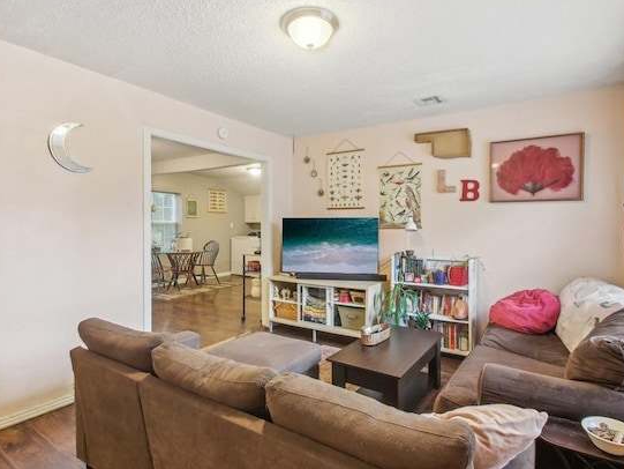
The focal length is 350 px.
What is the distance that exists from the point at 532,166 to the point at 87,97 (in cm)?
361

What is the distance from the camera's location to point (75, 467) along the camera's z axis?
1.82m

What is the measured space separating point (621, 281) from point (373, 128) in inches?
104

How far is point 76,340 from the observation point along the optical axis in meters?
2.51

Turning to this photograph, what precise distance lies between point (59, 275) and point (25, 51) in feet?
4.72

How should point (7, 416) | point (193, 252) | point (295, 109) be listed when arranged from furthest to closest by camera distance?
point (193, 252), point (295, 109), point (7, 416)

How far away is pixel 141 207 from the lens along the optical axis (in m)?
2.88

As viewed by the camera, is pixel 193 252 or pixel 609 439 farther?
pixel 193 252

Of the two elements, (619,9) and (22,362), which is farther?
(22,362)

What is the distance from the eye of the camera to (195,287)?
6.83m

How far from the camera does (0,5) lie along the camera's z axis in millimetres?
1830

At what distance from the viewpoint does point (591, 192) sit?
113 inches

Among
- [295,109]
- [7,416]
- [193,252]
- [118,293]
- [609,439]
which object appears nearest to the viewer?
[609,439]

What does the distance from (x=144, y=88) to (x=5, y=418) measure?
96.8 inches

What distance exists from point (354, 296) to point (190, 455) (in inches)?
100

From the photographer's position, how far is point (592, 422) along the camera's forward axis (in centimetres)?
120

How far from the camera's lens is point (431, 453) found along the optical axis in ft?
2.61

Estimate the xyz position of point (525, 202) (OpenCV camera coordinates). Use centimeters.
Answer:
(192, -29, 312)

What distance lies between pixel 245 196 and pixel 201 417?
8.12 m

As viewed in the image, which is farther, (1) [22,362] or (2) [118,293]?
(2) [118,293]

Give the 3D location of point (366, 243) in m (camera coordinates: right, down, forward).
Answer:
(0.58, 0.09, 3.76)

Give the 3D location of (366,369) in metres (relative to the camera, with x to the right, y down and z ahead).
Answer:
(0.31, 0.77, 1.99)

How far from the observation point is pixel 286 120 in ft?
12.3
